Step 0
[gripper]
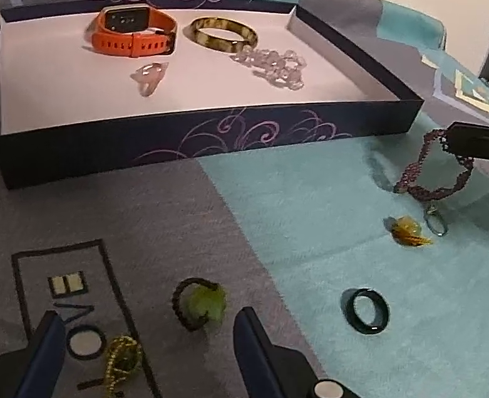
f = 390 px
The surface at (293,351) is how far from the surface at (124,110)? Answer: 0.176m
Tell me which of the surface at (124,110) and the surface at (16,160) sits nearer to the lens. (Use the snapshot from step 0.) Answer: the surface at (16,160)
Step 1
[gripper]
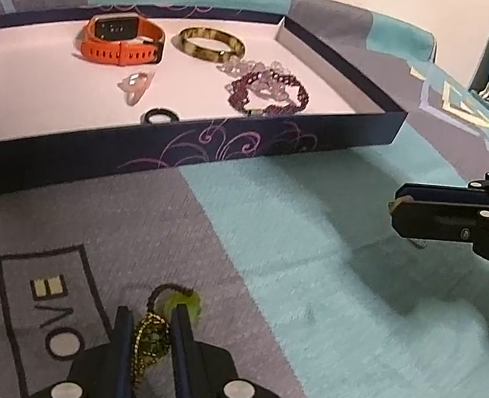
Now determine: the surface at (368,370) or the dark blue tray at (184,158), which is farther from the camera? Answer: the dark blue tray at (184,158)
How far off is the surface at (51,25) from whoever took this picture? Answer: 0.274m
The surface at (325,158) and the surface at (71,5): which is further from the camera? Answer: the surface at (71,5)
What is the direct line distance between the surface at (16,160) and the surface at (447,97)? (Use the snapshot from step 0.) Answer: 0.441m
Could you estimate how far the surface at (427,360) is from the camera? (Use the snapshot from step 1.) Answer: 0.169m
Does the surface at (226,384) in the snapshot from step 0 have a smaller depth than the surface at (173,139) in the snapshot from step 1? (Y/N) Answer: Y
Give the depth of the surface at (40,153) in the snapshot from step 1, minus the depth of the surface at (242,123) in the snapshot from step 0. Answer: -0.047m
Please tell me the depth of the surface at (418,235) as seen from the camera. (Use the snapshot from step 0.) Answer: 0.202m
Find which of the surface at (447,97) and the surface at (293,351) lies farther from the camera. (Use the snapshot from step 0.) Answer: the surface at (447,97)
